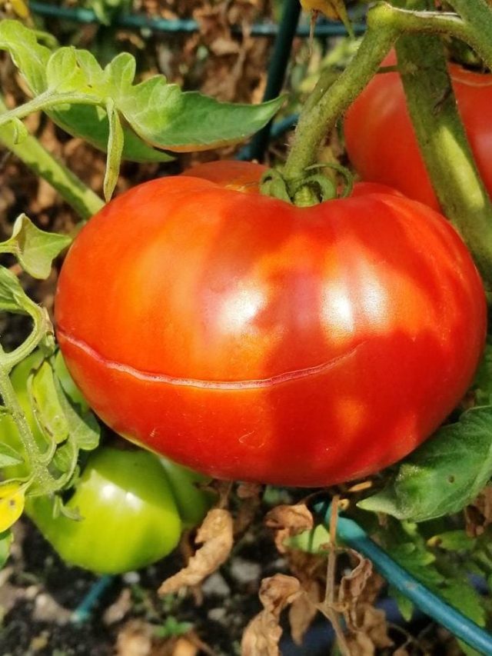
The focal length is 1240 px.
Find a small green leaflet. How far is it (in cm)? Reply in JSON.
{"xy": [48, 404], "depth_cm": 33.1}
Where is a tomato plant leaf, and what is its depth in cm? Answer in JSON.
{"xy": [190, 117], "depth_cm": 30.1}
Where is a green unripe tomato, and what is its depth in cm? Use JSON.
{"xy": [114, 514], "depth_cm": 37.2}
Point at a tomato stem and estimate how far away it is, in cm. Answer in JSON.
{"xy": [336, 99], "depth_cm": 29.5}
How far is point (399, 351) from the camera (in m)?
0.278
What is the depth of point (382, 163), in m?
0.338
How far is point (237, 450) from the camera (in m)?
0.286
